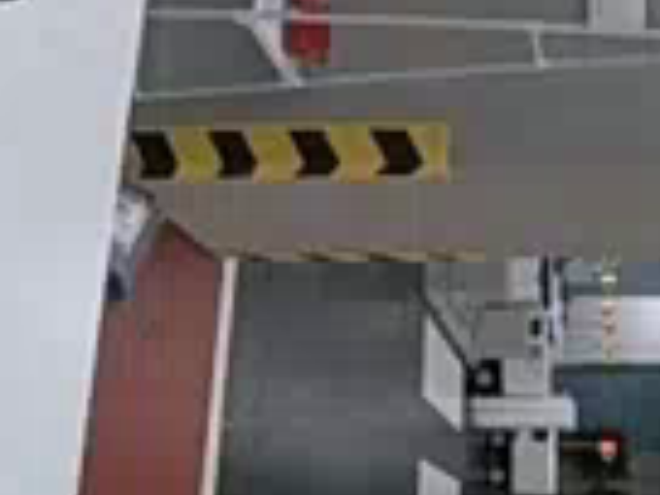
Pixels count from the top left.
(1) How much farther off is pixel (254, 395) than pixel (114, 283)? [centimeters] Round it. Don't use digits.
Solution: one hundred twenty-seven centimetres
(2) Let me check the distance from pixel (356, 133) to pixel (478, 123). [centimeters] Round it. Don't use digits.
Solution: twenty-seven centimetres
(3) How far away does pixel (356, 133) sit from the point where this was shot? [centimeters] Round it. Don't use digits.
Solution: two hundred thirty-three centimetres
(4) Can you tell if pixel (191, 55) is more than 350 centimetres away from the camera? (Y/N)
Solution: N
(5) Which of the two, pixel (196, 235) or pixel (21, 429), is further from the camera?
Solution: pixel (196, 235)
